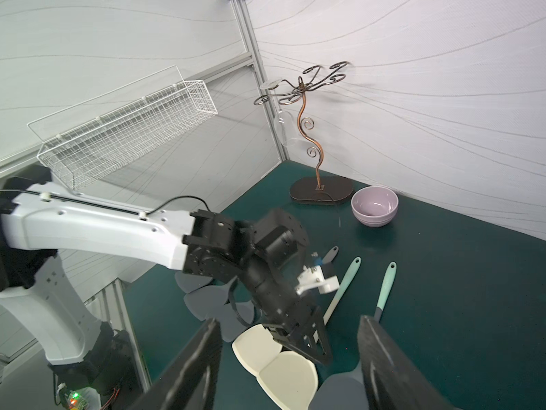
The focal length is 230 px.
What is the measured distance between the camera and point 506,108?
0.384 m

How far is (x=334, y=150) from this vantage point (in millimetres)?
765

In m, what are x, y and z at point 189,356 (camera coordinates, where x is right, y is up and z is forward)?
(-0.028, -0.048, 0.081)

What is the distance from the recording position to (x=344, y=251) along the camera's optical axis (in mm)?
586

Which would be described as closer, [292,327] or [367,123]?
[292,327]

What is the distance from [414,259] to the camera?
516mm

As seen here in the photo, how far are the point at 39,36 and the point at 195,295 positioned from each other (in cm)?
63.4

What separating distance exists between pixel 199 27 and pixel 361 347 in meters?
0.824

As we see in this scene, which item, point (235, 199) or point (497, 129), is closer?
point (497, 129)

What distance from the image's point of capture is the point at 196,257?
12.40 inches

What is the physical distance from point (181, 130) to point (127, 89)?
0.160m

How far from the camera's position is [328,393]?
392mm

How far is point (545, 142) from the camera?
37.0 centimetres

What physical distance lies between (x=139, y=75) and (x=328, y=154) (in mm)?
600

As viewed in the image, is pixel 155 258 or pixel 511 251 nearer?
pixel 155 258

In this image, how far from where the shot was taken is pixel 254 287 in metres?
0.352

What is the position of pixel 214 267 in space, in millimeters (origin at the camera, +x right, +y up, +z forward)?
(-80, -81, 329)
